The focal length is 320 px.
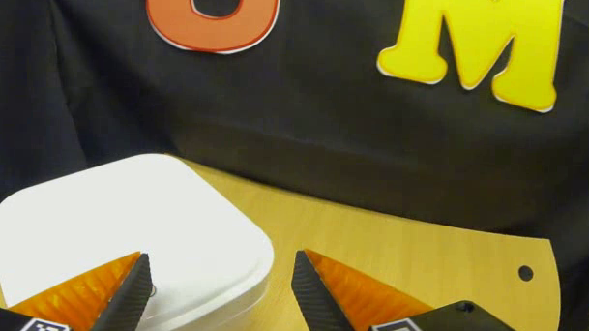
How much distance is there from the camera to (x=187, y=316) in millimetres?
165

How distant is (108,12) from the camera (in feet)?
1.499

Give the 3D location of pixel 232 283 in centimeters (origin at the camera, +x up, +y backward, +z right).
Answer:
(-8.9, -18.8, -3.7)

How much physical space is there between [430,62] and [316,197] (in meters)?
0.377

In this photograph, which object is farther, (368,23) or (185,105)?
(185,105)

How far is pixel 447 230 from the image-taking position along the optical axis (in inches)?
24.06

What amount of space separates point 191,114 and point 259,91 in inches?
5.95

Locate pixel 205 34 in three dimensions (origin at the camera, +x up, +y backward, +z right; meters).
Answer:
(0.253, -0.466, -0.145)

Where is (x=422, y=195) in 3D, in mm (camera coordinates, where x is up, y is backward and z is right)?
(-72, -580, 256)

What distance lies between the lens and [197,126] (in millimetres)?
572

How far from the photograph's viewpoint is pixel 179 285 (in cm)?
17.6

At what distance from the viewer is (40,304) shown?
0.074m

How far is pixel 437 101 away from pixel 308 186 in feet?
1.015

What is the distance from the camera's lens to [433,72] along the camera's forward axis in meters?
0.441

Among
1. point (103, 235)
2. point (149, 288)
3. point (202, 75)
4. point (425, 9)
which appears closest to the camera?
point (149, 288)

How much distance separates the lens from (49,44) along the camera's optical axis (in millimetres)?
491

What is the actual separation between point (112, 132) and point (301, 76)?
0.476 m

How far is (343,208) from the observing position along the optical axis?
64.6 cm

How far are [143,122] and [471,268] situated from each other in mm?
780

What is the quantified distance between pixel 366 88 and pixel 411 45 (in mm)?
111

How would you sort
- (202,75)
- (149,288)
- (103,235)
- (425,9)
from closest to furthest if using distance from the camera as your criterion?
(149,288)
(103,235)
(425,9)
(202,75)

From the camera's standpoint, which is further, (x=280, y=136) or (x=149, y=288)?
(x=280, y=136)

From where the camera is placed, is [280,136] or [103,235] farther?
[280,136]
